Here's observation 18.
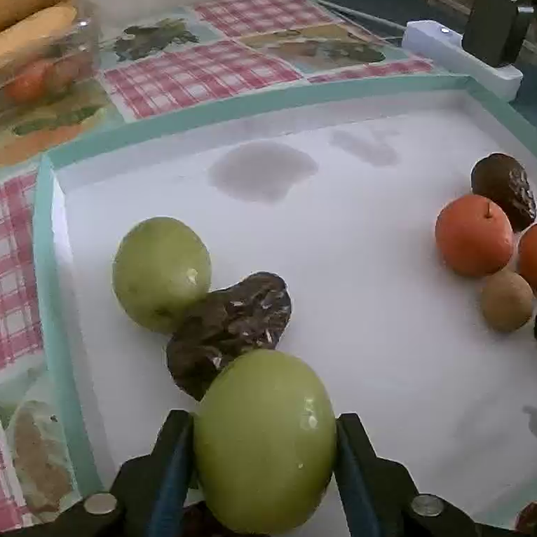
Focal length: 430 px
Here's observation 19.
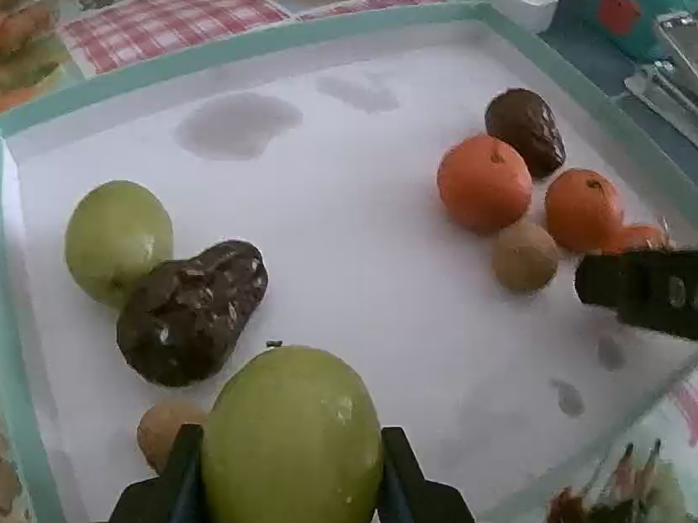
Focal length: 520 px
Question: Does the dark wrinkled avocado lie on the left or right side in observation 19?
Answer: Left

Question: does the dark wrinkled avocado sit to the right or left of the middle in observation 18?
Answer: Right

